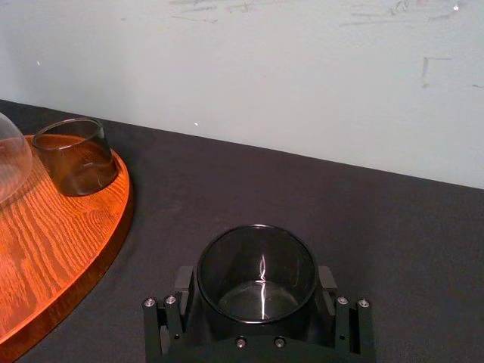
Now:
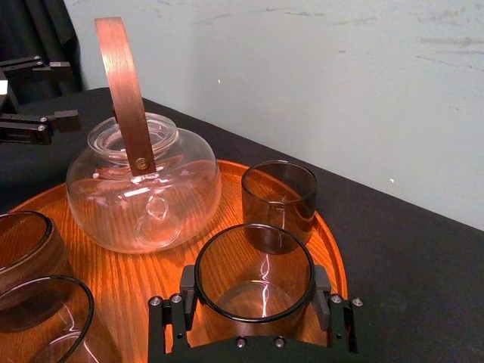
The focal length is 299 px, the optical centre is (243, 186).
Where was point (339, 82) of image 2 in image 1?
[130, 46]
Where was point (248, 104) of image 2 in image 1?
[70, 81]
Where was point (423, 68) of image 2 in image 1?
[179, 25]
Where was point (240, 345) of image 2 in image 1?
on the gripper
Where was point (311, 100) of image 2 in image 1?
[116, 67]
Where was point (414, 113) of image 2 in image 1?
[187, 63]
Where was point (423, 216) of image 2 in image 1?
[215, 146]
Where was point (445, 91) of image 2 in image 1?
[198, 43]
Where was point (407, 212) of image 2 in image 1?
[203, 145]
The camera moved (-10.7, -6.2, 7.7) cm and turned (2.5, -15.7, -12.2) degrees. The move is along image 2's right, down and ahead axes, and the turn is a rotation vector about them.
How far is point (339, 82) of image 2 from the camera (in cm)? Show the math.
Match in image 1: (130, 46)
Lens distortion: small
Without the rotation = (130, 46) rotated by (-2.5, 15.7, 12.2) degrees = (245, 57)
Disparity in x = 245 - 339 = -94 px
Pixels from centre = 245 - 243 = 2 px
Depth = (focal length · move right - pixels from centre · move ahead) / disparity = (299 · (-10.7) - 2 · 7.7) / (-94) = (-3199.3 - 15.4) / (-94) = -3214.7 / (-94) = 34.2 cm
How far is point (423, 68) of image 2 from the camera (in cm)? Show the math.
Match in image 1: (179, 25)
Lens distortion: small
Without the rotation = (179, 25) rotated by (-2.5, 15.7, 12.2) degrees = (295, 41)
Disparity in x = 295 - 423 = -128 px
Pixels from centre = 295 - 243 = 52 px
Depth = (focal length · move right - pixels from centre · move ahead) / disparity = (299 · (-10.7) - 52 · 7.7) / (-128) = (-3199.3 - 400.4) / (-128) = -3599.7 / (-128) = 28.1 cm
